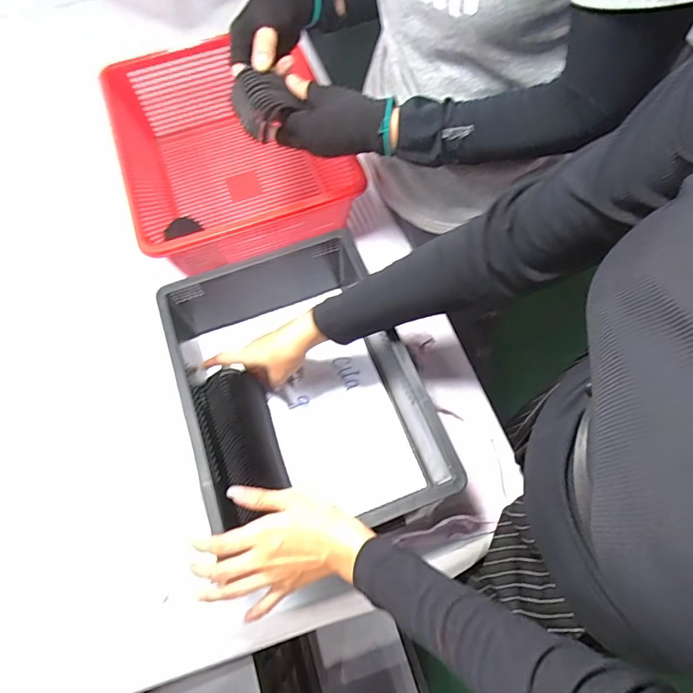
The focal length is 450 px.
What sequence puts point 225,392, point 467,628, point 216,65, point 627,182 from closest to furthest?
1. point 627,182
2. point 467,628
3. point 225,392
4. point 216,65

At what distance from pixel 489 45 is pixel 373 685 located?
48.95 inches

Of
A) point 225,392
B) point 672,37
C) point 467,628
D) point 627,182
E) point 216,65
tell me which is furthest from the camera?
point 216,65

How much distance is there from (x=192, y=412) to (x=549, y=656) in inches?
14.83

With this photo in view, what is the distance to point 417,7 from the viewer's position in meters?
0.45

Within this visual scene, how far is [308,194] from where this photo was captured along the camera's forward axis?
0.59m

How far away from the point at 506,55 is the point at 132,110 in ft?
1.98

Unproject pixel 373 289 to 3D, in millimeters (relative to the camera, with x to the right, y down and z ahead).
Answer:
(27, -58, 456)

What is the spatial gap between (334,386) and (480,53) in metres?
0.40

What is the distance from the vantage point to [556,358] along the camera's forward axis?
0.82 metres

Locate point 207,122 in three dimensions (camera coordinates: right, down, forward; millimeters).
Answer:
(-251, -403, 815)

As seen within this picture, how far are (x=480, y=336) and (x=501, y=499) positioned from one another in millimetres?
347

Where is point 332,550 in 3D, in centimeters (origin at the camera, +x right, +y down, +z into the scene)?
(-1.2, 17.4, 38.5)

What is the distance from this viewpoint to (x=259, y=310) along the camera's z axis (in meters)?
0.64

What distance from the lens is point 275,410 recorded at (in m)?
0.60

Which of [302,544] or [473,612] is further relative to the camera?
[302,544]

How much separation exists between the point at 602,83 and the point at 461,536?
47.7 centimetres

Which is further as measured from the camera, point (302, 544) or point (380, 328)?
point (380, 328)

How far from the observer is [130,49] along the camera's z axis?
118.2 cm

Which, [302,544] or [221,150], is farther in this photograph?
[221,150]

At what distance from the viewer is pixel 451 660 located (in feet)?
0.98

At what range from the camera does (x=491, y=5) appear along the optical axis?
384 millimetres

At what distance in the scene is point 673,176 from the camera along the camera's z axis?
0.26 meters
